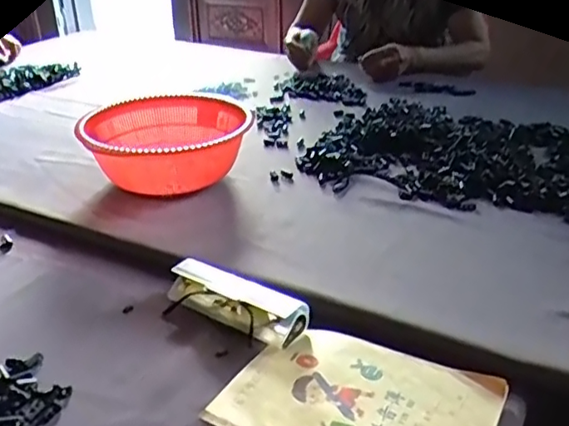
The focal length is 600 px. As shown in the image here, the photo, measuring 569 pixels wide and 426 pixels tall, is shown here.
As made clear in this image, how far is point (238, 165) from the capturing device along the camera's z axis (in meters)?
0.901

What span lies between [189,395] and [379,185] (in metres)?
0.430

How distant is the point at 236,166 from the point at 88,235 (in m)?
0.247

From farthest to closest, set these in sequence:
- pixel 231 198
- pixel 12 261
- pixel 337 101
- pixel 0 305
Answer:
pixel 337 101
pixel 231 198
pixel 12 261
pixel 0 305

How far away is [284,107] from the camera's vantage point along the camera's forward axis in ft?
3.862

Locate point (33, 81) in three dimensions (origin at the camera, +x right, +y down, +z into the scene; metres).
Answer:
(-0.564, -0.296, 1.356)

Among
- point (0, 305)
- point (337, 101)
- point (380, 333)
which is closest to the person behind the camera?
point (380, 333)

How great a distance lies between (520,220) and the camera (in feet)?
2.493

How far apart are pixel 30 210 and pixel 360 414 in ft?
1.751

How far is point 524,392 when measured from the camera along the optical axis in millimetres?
526

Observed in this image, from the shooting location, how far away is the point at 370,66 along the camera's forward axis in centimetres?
136.7

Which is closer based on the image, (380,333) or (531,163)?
(380,333)

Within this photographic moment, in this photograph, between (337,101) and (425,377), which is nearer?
(425,377)

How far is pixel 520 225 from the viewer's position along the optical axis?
75.5 centimetres

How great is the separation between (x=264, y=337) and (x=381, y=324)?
11.0cm

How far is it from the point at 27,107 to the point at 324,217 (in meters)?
0.779

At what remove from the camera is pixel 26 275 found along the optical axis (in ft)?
2.263

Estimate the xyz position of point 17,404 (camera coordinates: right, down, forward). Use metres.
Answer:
(-0.224, 0.160, 0.504)

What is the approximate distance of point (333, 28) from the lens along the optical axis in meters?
1.697

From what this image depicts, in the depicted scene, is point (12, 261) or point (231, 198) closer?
point (12, 261)

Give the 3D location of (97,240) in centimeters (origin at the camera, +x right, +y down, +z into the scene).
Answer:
(-23.0, 3.4, 74.3)

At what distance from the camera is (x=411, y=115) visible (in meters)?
1.113

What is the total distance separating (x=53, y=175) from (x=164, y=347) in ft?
1.458
